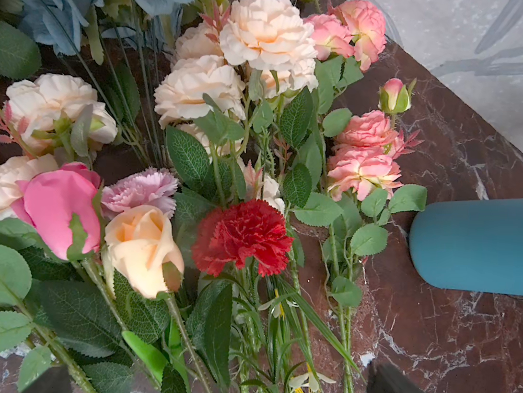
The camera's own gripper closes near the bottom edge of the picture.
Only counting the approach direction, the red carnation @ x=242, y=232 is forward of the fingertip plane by 12.7 cm.
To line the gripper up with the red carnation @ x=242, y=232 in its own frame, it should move 1.6 cm right and 3.1 cm down.
